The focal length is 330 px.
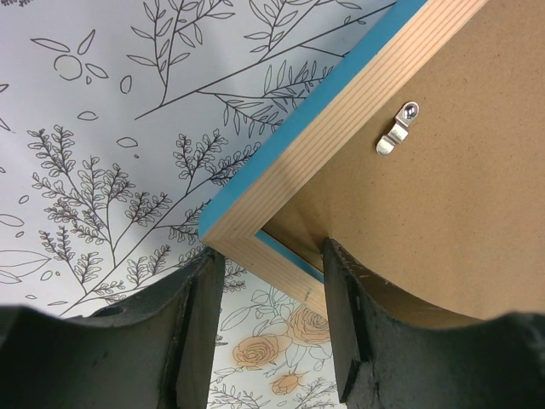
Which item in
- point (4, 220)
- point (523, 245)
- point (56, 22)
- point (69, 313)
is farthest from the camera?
point (523, 245)

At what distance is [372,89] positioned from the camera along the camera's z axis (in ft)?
0.36

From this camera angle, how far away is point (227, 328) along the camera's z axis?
0.583ft

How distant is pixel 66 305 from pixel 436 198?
0.574 feet

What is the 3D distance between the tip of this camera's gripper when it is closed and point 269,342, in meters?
0.07

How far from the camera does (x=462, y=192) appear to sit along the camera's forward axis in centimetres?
15.1

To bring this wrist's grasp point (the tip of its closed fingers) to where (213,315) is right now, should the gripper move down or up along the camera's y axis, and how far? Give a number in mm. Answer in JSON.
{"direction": "down", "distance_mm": 19}

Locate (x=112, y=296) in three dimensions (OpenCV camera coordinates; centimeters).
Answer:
(-7.6, 4.2, 15.4)

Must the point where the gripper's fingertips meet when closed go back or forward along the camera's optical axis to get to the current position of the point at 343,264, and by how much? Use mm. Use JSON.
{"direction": "back", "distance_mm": 39}

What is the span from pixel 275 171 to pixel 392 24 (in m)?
0.06

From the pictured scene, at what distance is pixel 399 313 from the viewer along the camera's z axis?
0.07m

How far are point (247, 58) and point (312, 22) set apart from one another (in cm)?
2.6

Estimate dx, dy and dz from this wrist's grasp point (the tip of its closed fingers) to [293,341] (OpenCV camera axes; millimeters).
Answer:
(11, 59, 43)

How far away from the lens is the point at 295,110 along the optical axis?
0.418ft

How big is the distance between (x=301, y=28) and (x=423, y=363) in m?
0.11

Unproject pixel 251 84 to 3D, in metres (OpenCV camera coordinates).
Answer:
(-0.010, -0.044, 0.122)

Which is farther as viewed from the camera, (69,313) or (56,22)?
(69,313)

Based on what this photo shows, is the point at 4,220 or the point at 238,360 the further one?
the point at 238,360

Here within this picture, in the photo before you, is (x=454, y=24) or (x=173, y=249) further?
(x=173, y=249)

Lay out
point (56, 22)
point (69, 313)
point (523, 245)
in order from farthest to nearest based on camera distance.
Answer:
1. point (523, 245)
2. point (69, 313)
3. point (56, 22)

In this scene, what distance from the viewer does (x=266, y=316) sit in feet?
0.59

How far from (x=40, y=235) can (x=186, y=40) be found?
0.10 metres

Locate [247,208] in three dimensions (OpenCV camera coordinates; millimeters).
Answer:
(-11, 1, 122)

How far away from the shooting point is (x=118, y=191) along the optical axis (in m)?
0.13

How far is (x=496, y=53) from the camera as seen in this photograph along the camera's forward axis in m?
0.12

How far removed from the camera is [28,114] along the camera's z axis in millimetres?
112

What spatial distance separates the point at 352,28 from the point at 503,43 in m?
0.06
